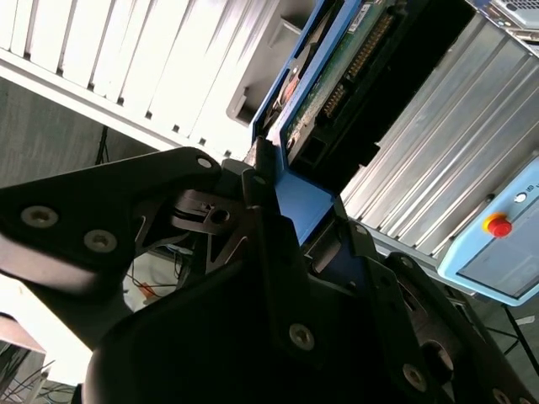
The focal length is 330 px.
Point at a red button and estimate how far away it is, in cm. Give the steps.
Location: (500, 227)
Edge pixels: (492, 219), (507, 234)
Apparent span = √((507 - 492)² + (234 - 219)²) = 21 px
True span ≈ 2.9 cm
Distance from the camera = focal length × true span / apparent span = 330 × 2.9 / 21 = 45.6 cm
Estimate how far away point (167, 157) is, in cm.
10.2
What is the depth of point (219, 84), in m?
0.43
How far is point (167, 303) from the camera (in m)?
0.07
